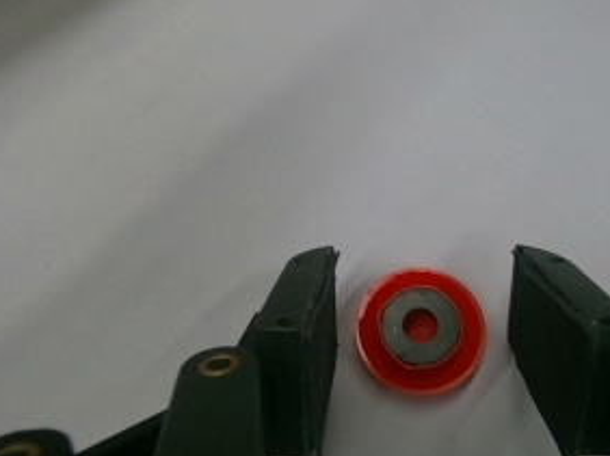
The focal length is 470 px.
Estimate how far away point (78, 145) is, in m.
0.133
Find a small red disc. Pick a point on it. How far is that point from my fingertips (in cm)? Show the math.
Where the fingertips would meet: at (416, 288), depth ≈ 11.4 cm
Small red disc: at (420, 381), depth ≈ 10.2 cm
Forward = object depth − fingertip depth = 10.2 − 11.4 = -1.2 cm
Right of the fingertips ≈ 0.0 cm
Down from the fingertips ≈ 1.9 cm
Total distance = √(forward² + right² + down²) = √((-1.2)² + 0.0² + 1.9²) = 2.2 cm
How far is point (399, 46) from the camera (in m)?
0.151
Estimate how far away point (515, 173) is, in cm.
13.1
